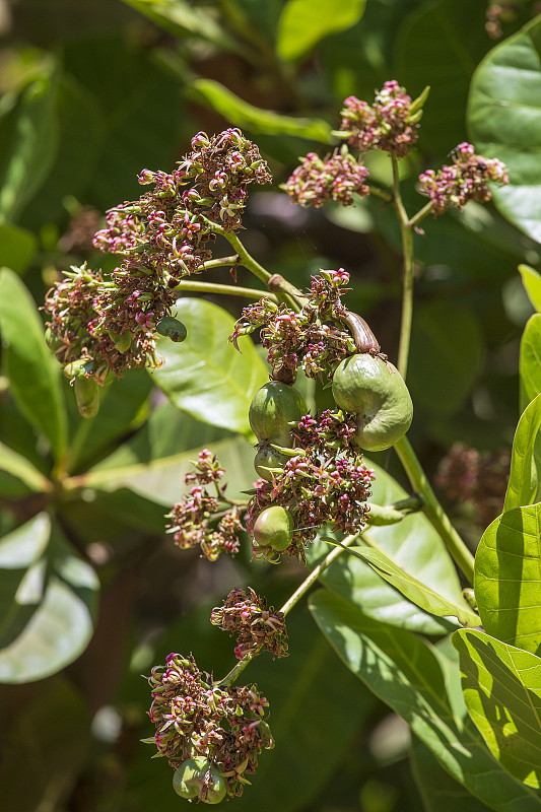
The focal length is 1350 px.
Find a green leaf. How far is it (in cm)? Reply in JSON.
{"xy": [406, 555], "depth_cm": 54.0}
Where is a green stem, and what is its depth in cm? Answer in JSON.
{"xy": [405, 271], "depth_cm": 49.5}
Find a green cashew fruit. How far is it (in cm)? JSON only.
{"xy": [374, 400], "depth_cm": 41.4}
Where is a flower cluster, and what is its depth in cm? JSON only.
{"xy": [152, 257], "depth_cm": 42.2}
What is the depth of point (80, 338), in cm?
45.0
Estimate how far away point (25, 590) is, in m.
0.65
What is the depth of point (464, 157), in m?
0.49
